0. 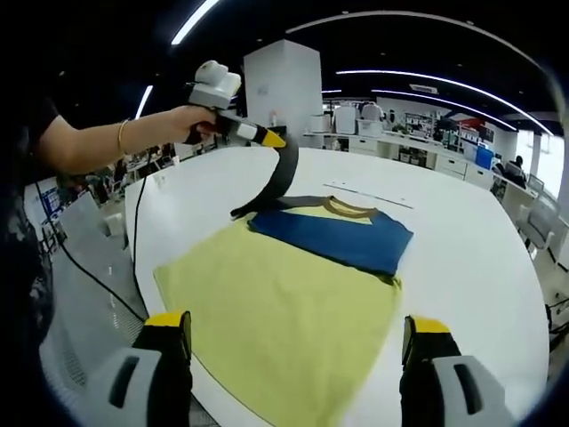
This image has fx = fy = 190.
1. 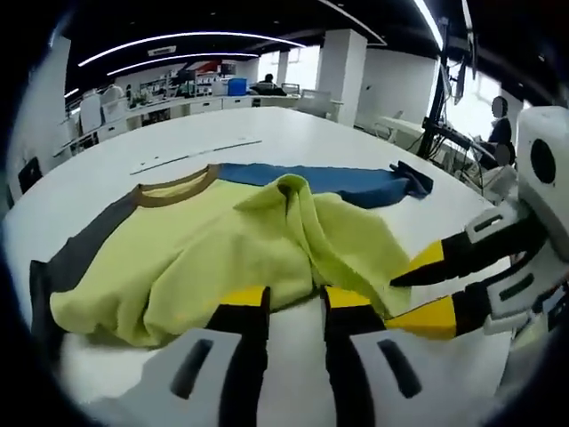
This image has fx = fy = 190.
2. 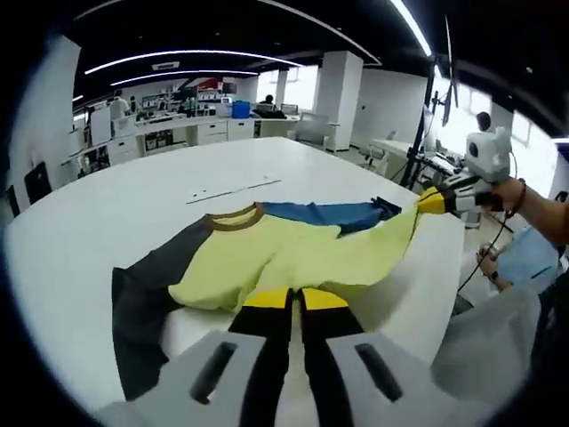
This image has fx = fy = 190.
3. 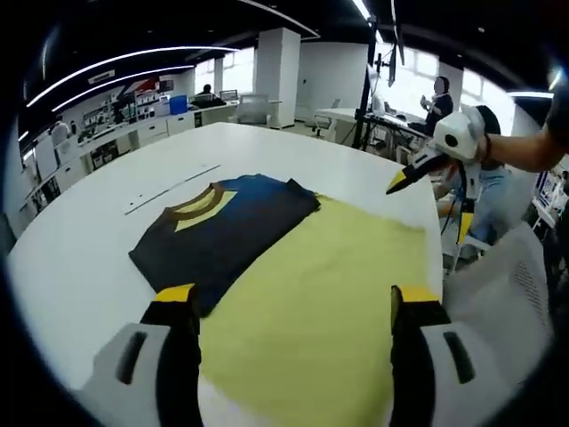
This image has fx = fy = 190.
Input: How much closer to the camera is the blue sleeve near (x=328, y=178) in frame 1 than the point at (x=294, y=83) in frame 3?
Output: 3769 mm
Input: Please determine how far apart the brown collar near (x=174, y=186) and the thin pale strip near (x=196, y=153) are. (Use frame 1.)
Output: 141 mm
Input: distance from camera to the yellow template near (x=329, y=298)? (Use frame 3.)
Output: 196 mm
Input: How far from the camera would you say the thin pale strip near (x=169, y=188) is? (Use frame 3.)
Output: 371 mm
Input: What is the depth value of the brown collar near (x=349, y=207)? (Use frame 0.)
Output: 444 mm
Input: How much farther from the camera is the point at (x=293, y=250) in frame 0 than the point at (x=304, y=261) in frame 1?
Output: 189 mm
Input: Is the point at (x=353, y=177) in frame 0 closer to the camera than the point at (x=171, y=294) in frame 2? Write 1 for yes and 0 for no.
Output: 0
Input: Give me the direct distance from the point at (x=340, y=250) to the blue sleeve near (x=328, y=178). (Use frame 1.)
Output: 149 mm
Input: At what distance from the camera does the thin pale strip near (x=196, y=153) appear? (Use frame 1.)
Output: 326 mm
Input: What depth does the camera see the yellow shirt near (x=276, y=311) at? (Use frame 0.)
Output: 221 mm
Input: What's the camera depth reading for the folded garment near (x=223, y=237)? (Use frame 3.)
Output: 262 mm
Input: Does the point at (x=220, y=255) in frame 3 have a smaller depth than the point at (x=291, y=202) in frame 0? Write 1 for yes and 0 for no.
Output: 1
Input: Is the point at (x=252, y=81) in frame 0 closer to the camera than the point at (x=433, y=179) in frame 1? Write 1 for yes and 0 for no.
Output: 0
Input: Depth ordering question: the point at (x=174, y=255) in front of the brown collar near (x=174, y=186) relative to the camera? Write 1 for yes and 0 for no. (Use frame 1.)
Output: 1
